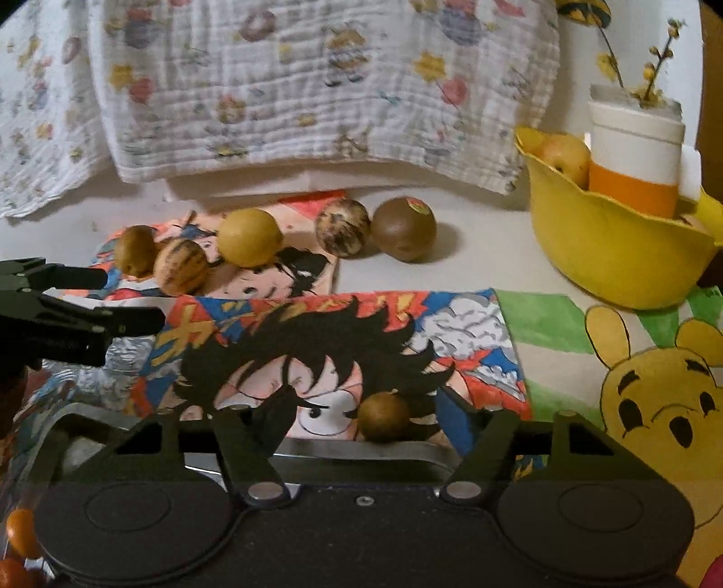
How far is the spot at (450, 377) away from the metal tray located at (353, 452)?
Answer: The distance is about 3.0 inches.
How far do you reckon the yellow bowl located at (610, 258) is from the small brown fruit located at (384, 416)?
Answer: It's about 7.2 inches.
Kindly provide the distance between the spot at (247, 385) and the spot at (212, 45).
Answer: The distance is about 12.2 inches.
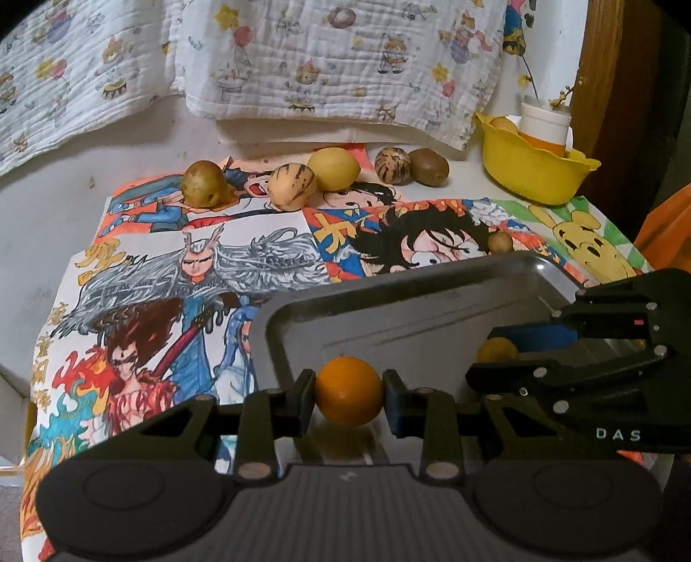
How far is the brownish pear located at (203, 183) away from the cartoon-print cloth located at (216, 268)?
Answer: The distance is about 4.5 inches.
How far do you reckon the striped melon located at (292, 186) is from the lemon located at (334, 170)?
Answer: It's about 2.8 inches.
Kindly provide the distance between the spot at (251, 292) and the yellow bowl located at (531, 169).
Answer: The distance is about 16.0 inches.
